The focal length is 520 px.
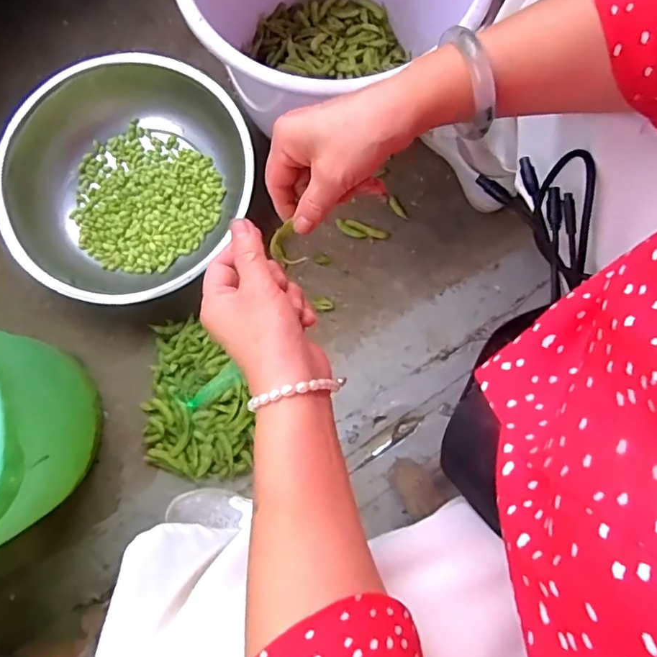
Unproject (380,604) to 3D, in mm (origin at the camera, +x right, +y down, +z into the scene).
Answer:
(25, 135, 284)

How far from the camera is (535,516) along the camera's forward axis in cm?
25.4

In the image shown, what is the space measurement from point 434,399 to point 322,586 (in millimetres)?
528

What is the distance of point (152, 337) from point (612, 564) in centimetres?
69.2

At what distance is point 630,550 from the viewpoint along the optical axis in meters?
0.196

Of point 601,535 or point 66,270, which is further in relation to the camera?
point 66,270

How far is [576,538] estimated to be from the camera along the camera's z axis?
0.213 m

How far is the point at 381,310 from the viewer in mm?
796

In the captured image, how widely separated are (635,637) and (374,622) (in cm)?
12.6

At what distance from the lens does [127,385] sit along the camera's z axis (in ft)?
2.545

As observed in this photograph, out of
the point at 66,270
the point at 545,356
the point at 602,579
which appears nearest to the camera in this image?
the point at 602,579

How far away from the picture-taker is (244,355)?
0.315 meters

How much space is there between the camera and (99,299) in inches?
27.21

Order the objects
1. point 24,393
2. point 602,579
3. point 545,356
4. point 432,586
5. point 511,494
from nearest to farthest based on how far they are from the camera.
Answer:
point 602,579 → point 511,494 → point 545,356 → point 432,586 → point 24,393

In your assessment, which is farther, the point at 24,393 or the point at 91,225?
the point at 91,225

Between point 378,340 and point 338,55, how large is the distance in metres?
0.437

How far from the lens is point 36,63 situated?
0.825 meters

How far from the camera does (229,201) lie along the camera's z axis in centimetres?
78.3

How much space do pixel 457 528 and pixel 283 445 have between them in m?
0.172

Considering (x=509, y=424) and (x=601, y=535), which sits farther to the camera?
(x=509, y=424)

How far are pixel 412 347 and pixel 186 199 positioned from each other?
0.412 meters

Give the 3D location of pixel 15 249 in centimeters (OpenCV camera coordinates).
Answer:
(-42.3, -10.9, 67.5)

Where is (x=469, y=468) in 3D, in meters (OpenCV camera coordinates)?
(0.106, 0.103, 0.420)
